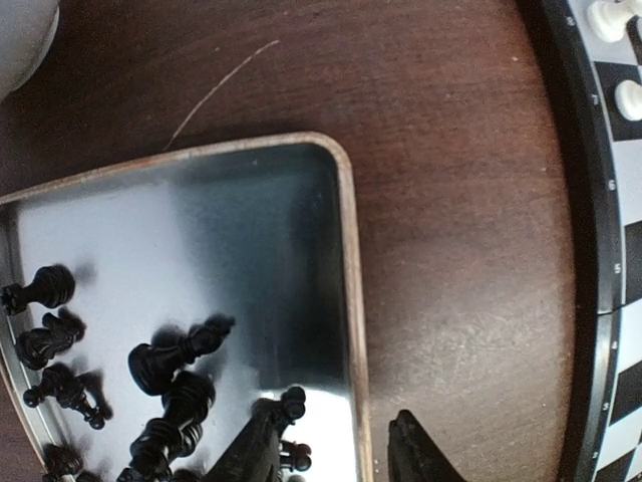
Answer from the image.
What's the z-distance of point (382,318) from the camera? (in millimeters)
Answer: Roughly 114 millimeters.
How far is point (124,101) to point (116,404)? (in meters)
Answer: 0.124 meters or so.
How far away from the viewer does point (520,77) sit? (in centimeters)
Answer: 10.3 centimeters, roughly.
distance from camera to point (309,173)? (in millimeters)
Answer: Approximately 106 millimeters.
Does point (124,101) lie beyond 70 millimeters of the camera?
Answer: yep
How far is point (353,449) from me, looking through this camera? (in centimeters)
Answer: That's 11.9 centimeters.
